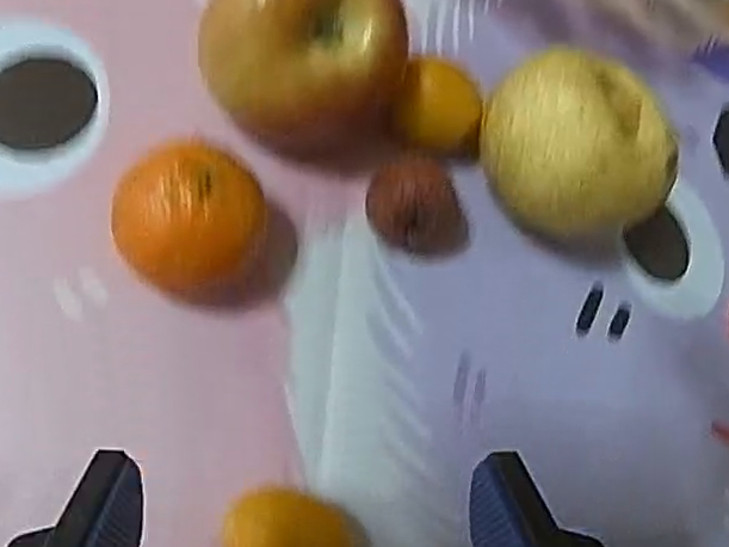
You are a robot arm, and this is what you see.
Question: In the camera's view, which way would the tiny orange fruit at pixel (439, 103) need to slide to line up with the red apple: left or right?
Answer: left

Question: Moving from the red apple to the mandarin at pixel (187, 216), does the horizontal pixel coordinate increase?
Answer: no

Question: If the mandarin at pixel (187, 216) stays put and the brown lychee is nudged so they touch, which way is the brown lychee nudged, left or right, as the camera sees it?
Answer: left

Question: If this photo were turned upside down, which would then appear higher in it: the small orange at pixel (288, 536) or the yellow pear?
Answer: the small orange

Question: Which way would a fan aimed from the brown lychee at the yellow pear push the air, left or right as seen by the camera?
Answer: right

